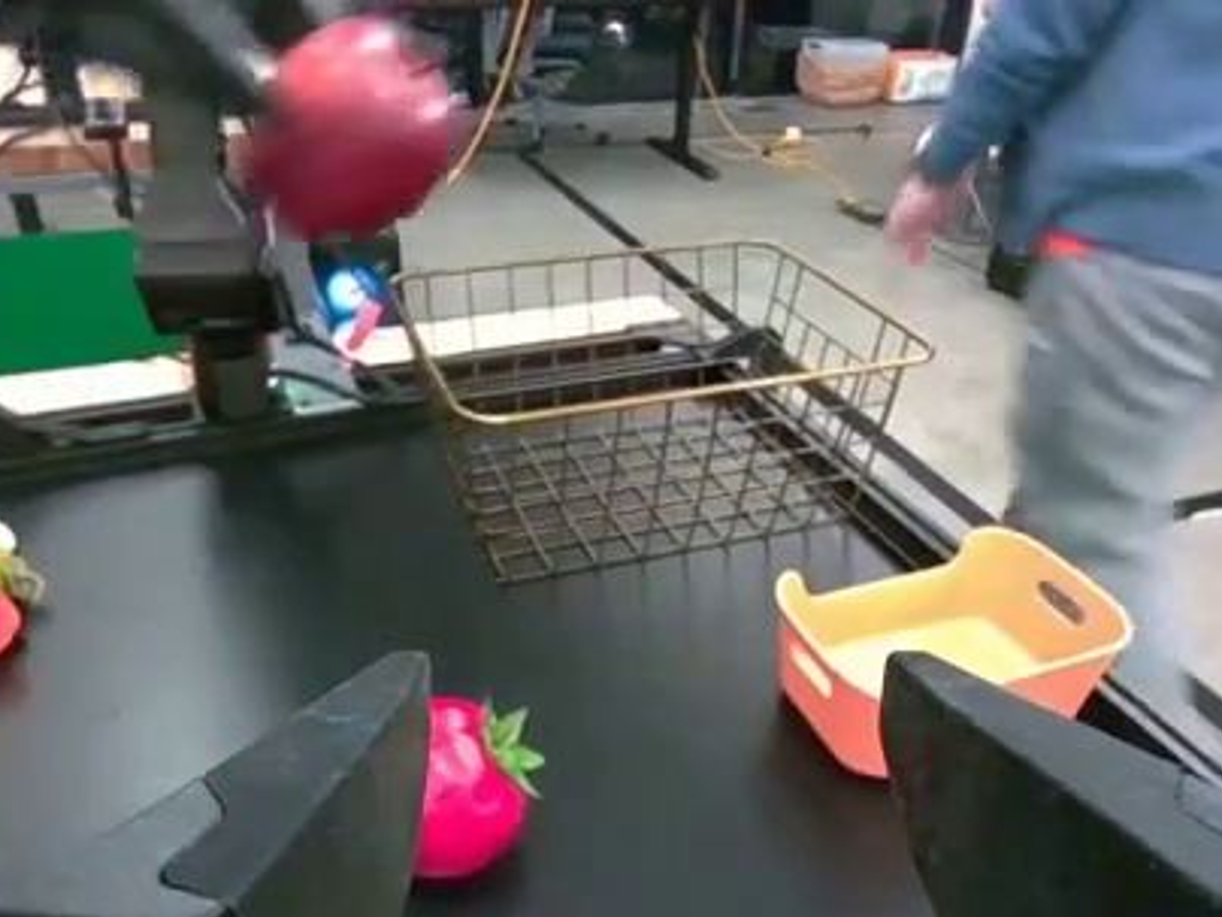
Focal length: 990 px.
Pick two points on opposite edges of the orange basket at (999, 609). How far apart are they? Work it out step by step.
True size ≈ 16.5 cm
Edge pixels: (782, 686), (1121, 608)
Apparent size = √((1121 - 782)² + (686 - 608)²) = 348 px
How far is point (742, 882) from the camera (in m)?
0.403
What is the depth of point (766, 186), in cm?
415.7
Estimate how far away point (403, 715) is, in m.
0.092
